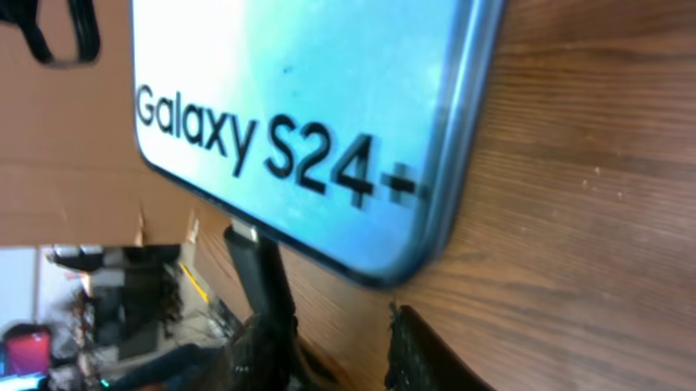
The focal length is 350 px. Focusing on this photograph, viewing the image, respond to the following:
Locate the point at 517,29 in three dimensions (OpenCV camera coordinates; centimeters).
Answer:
(13.2, -12.6, 26.9)

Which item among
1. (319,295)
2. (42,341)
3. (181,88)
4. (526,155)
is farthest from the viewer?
(42,341)

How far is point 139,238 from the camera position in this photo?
73.3 cm

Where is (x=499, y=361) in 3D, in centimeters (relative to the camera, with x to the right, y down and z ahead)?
(11.9, 12.9, 27.0)

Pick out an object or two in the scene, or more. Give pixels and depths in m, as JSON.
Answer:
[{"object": "charger connector", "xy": [249, 244], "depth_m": 0.068}]

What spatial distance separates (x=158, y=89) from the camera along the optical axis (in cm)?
7.0

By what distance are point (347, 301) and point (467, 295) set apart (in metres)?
0.15

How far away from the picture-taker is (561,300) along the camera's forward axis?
0.786 ft

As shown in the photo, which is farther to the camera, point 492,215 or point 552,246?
point 492,215

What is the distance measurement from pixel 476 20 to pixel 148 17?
0.214 feet

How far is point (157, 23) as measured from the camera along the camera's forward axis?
0.219ft

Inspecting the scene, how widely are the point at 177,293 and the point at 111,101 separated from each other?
3.41 metres

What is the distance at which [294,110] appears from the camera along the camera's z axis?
0.05 m

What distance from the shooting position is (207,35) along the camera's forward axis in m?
0.06

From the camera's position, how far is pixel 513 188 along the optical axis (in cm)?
26.7

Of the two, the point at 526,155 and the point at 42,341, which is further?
the point at 42,341

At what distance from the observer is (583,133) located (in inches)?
9.20

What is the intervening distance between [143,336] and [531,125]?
4.05 metres
